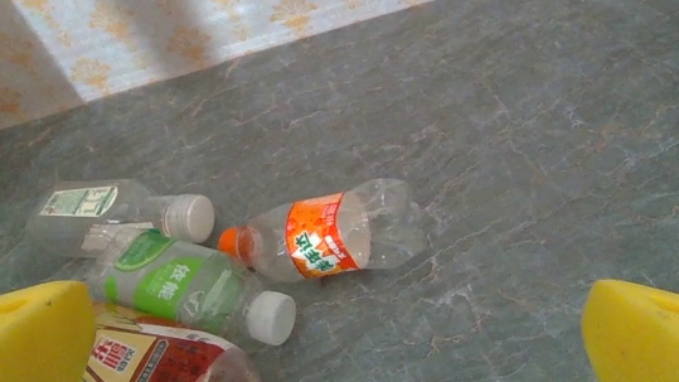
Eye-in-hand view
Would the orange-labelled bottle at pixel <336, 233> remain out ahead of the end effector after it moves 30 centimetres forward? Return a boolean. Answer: false
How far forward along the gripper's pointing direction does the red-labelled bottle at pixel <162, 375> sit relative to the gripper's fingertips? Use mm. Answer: 118 millimetres along the approach axis.
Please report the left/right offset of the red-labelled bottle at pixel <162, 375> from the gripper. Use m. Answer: Probably 0.100 metres left.
